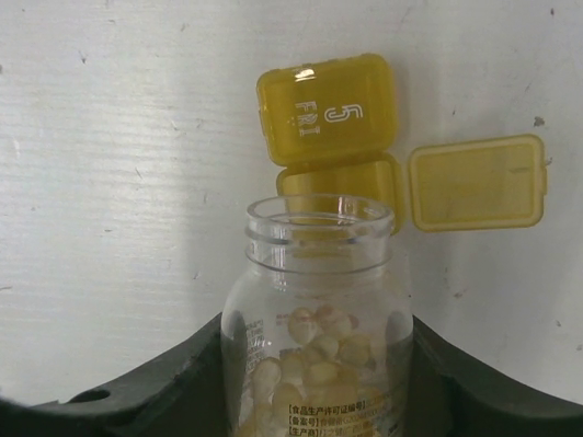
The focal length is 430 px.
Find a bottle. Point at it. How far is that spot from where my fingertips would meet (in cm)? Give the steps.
Where the fingertips would meet: pixel (317, 315), depth ≈ 14.9 cm
Bottle: pixel (318, 319), depth ≈ 9.4 cm
Ahead = object depth − fingertip depth = 9.4 − 14.9 = -5.5 cm
Right of the fingertips ≈ 0.1 cm
Down from the fingertips ≈ -0.6 cm
Total distance = √(ahead² + right² + down²) = √((-5.5)² + 0.1² + (-0.6)²) = 5.5 cm
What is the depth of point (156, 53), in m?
0.144
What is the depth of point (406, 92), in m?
0.150
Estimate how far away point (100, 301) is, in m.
0.175
